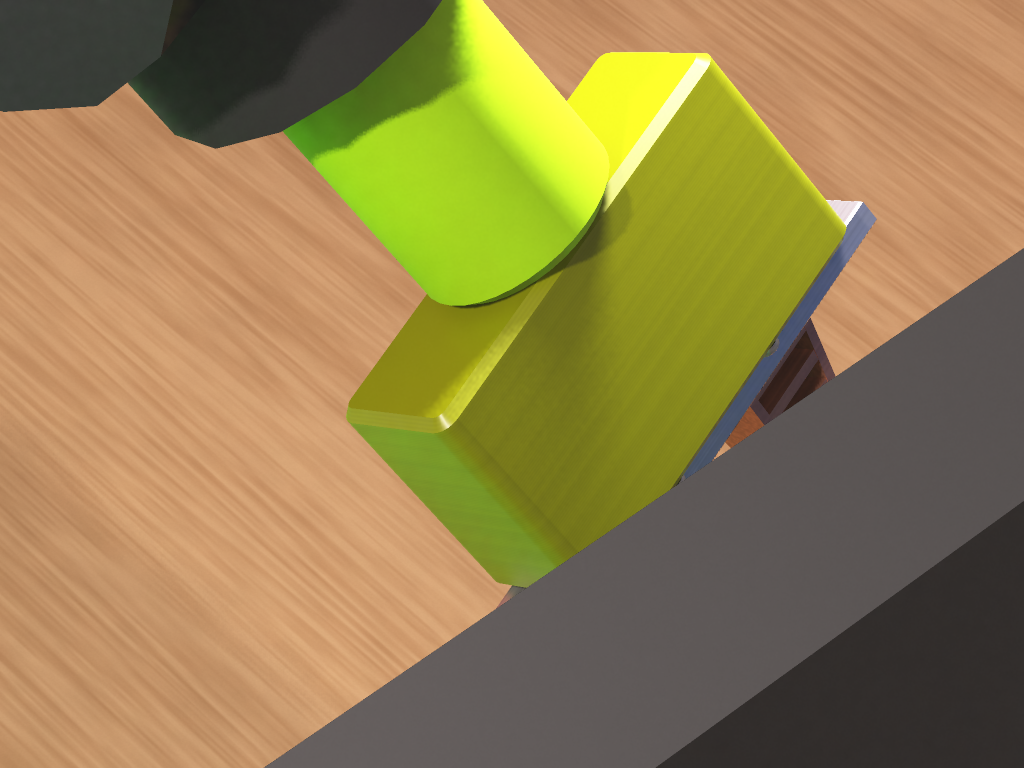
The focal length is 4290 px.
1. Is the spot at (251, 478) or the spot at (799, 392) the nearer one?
The spot at (799, 392)
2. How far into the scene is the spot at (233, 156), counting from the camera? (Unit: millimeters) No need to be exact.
2054 millimetres
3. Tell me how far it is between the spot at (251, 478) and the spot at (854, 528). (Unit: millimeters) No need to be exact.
1572 millimetres
